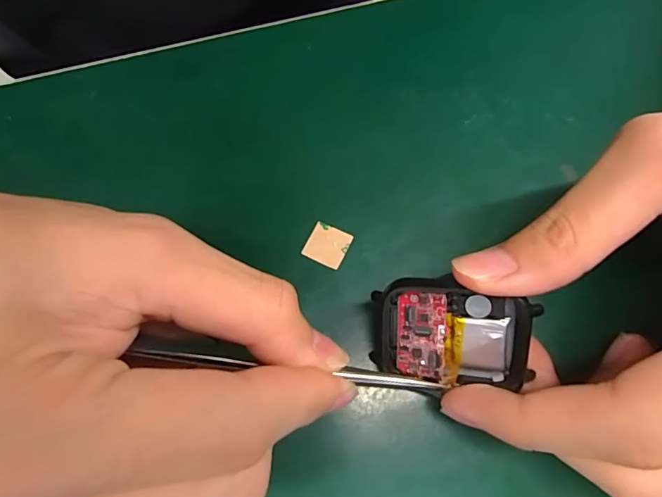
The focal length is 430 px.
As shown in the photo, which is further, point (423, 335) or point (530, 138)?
point (530, 138)

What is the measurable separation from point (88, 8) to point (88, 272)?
0.270m

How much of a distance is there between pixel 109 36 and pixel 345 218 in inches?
10.14

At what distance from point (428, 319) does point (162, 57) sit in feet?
0.540

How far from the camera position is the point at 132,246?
0.104 metres

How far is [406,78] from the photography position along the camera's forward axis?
193 mm

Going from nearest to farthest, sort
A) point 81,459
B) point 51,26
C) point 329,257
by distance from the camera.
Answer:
point 81,459 → point 329,257 → point 51,26

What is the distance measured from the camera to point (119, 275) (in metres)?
0.102

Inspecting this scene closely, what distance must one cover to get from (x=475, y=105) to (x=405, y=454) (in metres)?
0.143

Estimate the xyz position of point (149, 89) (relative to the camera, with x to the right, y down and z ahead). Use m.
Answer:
(-0.084, -0.074, 0.189)

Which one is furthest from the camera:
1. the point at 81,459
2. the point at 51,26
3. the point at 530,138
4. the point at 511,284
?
the point at 51,26

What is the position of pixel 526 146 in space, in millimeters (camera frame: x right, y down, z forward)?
(82, -43, 183)

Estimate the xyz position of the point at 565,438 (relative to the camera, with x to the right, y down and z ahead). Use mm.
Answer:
(56, 45, 110)

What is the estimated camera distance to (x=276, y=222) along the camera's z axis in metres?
0.171

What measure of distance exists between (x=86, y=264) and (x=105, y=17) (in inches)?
10.73

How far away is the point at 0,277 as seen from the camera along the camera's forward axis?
89 mm

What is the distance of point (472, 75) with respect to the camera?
195 mm

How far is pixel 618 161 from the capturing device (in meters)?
0.123

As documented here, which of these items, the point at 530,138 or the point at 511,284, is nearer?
the point at 511,284

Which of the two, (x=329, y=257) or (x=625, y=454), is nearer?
(x=625, y=454)

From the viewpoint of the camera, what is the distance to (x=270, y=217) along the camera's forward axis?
0.171 meters

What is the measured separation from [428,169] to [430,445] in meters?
0.103

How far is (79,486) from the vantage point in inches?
2.86
